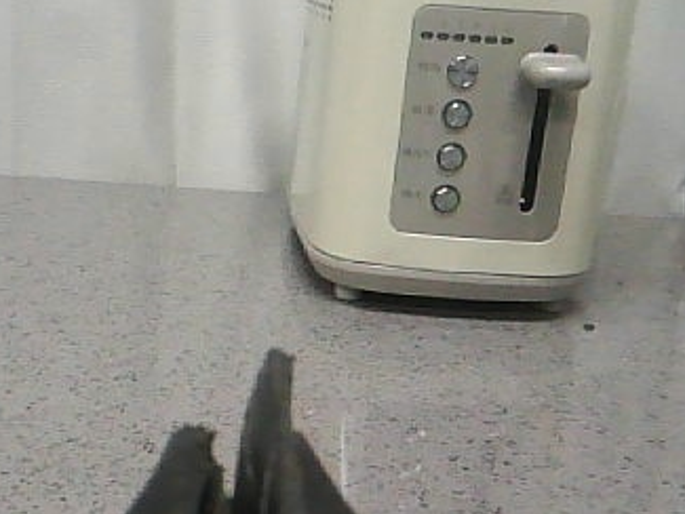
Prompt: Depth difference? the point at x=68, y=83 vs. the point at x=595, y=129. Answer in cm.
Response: 22.3 centimeters

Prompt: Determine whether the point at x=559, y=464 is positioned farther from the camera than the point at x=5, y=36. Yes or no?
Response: no

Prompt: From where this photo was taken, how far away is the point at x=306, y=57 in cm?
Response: 59.0 centimeters

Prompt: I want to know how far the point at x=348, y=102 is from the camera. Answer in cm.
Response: 50.5 centimeters

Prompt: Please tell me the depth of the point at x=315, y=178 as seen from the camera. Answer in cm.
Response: 54.0 centimeters

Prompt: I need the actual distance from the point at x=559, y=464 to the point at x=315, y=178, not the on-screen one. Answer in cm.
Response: 21.6 centimeters

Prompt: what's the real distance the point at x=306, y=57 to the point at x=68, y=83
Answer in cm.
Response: 23.0 centimeters

